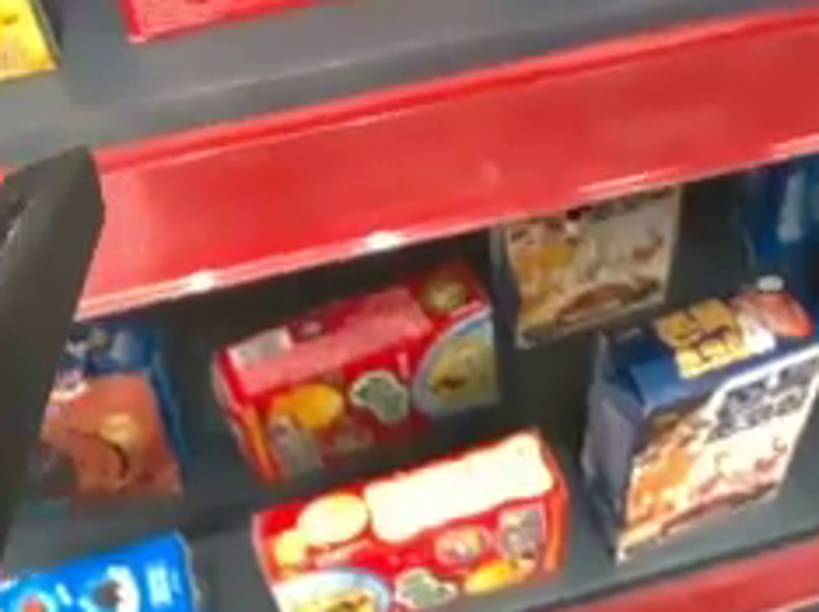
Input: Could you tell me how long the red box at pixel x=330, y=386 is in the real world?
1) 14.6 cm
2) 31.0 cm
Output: 1
